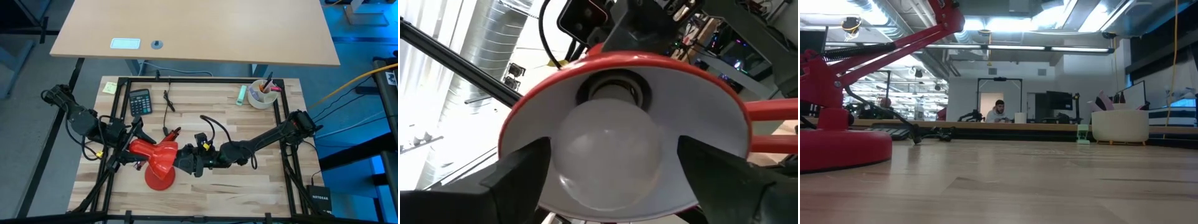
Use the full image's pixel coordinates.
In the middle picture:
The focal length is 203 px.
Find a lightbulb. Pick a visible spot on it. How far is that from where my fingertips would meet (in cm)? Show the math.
Where the fingertips would meet: at (617, 146), depth ≈ 10.9 cm
Lightbulb: at (608, 152), depth ≈ 9.2 cm
Ahead = object depth - fingertip depth = 9.2 - 10.9 = -1.7 cm
Right of the fingertips ≈ -0.6 cm
Down from the fingertips ≈ 0.0 cm
Total distance = √(ahead² + right² + down²) = √((-1.7)² + (-0.6)² + 0.0²) = 1.8 cm
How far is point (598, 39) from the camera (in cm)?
21.9
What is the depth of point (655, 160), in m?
0.095
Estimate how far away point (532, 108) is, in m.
0.102
